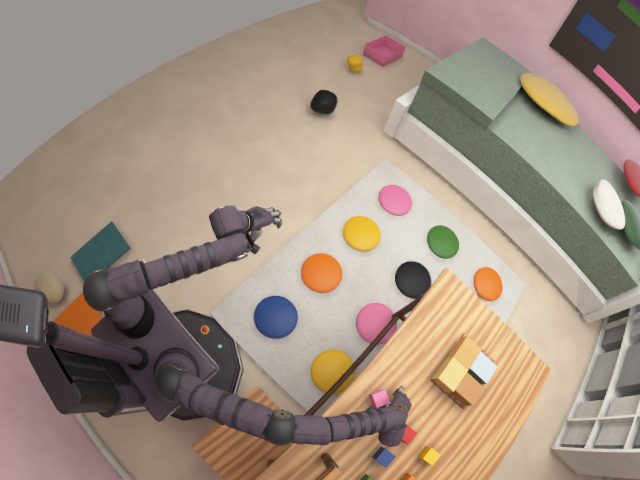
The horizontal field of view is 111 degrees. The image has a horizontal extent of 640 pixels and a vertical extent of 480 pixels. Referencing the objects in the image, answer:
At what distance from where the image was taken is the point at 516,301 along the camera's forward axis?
2228 mm

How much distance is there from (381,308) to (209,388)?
1.42 m

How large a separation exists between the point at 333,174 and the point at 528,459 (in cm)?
268.3

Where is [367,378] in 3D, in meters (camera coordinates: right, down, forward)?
(0.179, 0.523, 1.165)

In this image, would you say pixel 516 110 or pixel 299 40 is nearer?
pixel 516 110

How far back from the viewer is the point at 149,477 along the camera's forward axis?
1437 mm

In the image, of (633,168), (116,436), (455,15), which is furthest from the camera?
(455,15)

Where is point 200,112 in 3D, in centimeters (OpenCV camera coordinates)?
(-104.7, -111.7, 262.1)

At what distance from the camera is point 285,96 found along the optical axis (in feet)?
9.25

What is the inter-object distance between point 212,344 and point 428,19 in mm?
3902

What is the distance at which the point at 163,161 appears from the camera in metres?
2.36

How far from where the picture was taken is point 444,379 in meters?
1.12

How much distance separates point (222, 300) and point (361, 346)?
2.990ft

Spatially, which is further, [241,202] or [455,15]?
[455,15]

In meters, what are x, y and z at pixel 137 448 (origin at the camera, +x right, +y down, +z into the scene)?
(-1.102, 1.258, 1.503)

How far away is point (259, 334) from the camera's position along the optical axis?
75.23 inches

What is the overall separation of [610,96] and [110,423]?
4879mm

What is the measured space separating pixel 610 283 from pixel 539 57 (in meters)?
2.29

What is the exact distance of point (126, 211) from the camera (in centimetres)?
214.2

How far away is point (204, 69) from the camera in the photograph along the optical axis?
288.3 centimetres

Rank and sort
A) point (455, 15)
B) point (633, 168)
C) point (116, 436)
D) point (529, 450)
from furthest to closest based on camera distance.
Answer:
point (455, 15) > point (633, 168) > point (529, 450) > point (116, 436)

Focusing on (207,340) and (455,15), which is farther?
(455,15)

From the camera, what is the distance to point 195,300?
1.96 m
